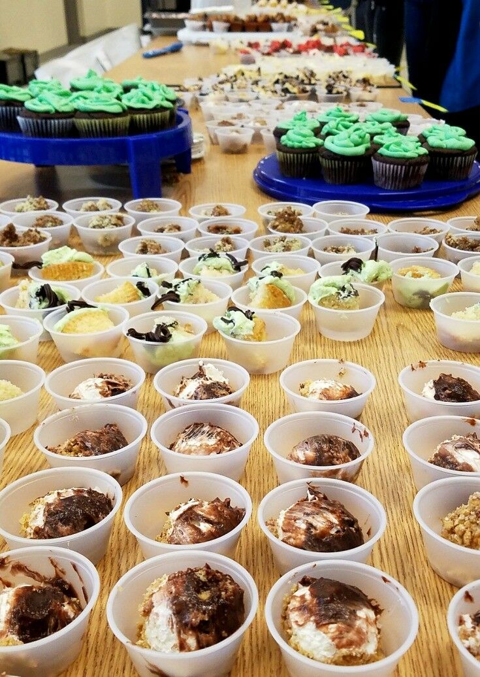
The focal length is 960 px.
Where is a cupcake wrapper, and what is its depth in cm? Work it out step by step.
Location: (398, 175)
Edges: (373, 174), (424, 175)
Apparent span = √((424 - 373)² + (175 - 174)²) = 51 px
True span ≈ 6.4 cm
Depth = focal length · true span / apparent span = 960 · 6.4 / 51 = 120.5 cm
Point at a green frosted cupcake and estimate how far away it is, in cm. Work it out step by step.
Location: (100, 116)
Edges: (75, 112), (129, 121)
Apparent span = √((129 - 75)² + (121 - 112)²) = 55 px
True span ≈ 6.8 cm
Depth = focal length · true span / apparent span = 960 · 6.8 / 55 = 118.7 cm
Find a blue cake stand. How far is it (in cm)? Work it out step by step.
Location: (365, 189)
Edges: (255, 181), (479, 191)
Apparent span = √((479 - 255)² + (191 - 181)²) = 224 px
True span ≈ 28.3 cm
Depth = focal length · true span / apparent span = 960 · 28.3 / 224 = 121.3 cm
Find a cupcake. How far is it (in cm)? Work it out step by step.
Location: (48, 114)
Edges: (19, 125), (73, 105)
Apparent span = √((73 - 19)² + (125 - 105)²) = 58 px
True span ≈ 7.1 cm
Depth = focal length · true span / apparent span = 960 · 7.1 / 58 = 117.5 cm
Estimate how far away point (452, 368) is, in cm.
86.7
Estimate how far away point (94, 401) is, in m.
0.84
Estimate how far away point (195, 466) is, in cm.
78.2
